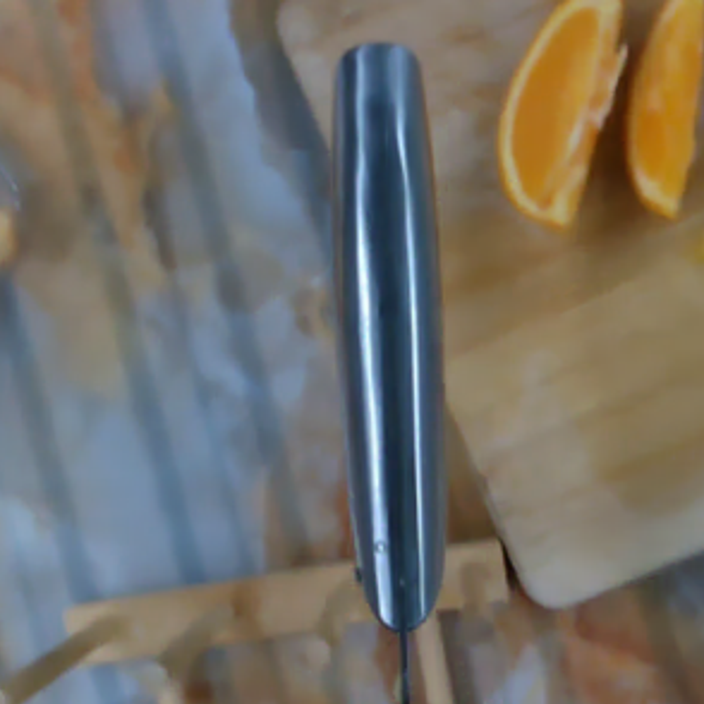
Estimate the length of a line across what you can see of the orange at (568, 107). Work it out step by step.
Actual size ~ 3.3 cm
Opposite edges: (510, 88), (604, 119)
Size in the image = sqrt((604 - 510)**2 + (119 - 88)**2) = 99 px
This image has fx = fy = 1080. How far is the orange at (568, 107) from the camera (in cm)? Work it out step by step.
Distance = focal length * actual size / size in the image = 1080 * 3.3 / 99 = 36.0 cm
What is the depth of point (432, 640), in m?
0.40
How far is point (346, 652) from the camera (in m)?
0.40
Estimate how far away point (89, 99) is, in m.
0.40
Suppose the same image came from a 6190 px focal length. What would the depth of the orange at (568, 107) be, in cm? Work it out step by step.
Distance = focal length * actual size / size in the image = 6190 * 3.3 / 99 = 206.3 cm
